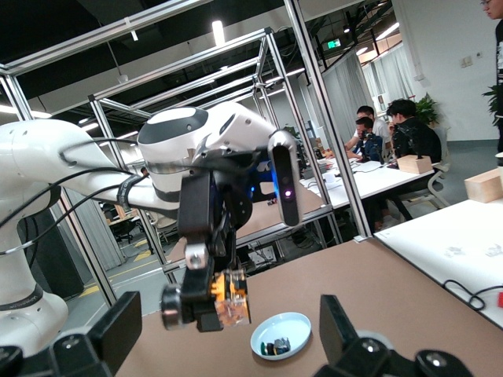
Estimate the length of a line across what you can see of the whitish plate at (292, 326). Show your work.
Physical span ≈ 18.2 cm
Edge pixels: (255, 353), (307, 318)
Apparent span = √((307 − 255)² + (353 − 318)²) = 63 px
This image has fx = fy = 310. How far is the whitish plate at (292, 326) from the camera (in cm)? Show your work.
Depth = focal length × physical span / apparent span = 310 × 18.2 / 63 = 89.6 cm
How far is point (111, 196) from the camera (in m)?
0.430
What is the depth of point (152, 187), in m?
0.390
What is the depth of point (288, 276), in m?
1.257
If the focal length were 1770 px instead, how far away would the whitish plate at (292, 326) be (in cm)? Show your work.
Depth = focal length × physical span / apparent span = 1770 × 18.2 / 63 = 511.3 cm
